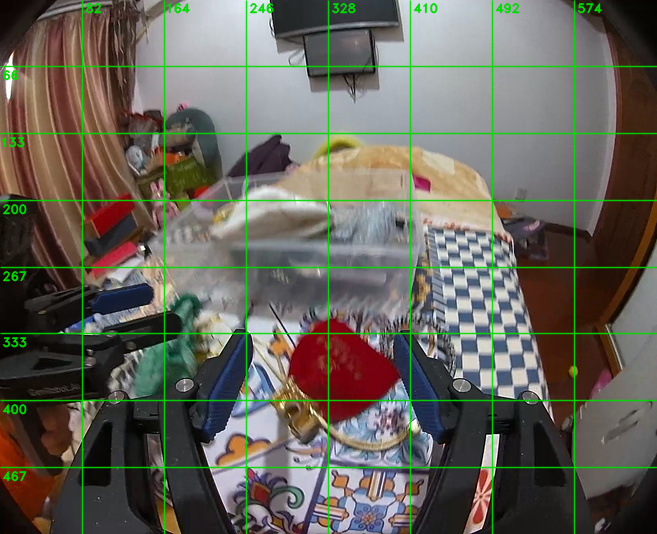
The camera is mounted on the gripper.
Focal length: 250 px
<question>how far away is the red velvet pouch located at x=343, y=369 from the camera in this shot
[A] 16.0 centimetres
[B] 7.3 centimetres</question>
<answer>A</answer>
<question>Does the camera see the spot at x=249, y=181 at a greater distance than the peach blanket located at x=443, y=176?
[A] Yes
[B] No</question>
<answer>B</answer>
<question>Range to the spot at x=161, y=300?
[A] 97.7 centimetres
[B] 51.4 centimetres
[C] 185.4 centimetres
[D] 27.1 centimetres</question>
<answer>D</answer>
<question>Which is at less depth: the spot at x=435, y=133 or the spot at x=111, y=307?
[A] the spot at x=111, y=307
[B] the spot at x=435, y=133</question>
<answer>A</answer>
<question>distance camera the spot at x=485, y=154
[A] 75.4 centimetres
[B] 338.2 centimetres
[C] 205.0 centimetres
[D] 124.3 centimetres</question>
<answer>D</answer>
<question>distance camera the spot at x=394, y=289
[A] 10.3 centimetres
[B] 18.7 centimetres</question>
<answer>B</answer>
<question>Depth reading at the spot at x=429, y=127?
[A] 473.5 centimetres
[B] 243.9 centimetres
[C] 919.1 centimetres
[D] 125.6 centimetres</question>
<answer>D</answer>
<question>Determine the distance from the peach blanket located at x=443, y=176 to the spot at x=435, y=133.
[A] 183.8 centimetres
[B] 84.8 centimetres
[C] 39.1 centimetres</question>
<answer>B</answer>
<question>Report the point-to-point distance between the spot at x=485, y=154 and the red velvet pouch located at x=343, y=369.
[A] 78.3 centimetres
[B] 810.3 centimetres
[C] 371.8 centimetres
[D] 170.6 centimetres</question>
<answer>D</answer>
